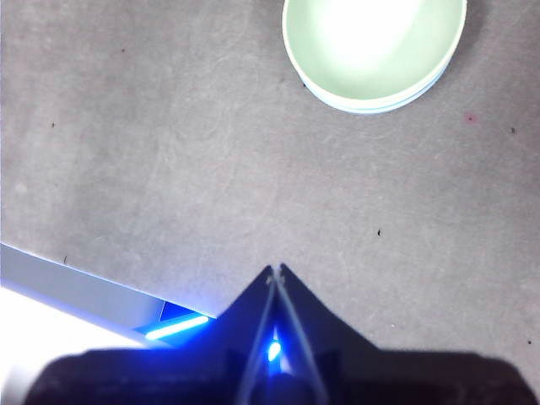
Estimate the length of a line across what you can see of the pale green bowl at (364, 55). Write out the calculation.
Real span ≈ 12.2 cm
Edges: (288, 56), (450, 56)
Span in the image = 450 − 288 = 162 px
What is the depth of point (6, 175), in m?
0.46
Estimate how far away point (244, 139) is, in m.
0.40
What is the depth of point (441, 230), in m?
0.35
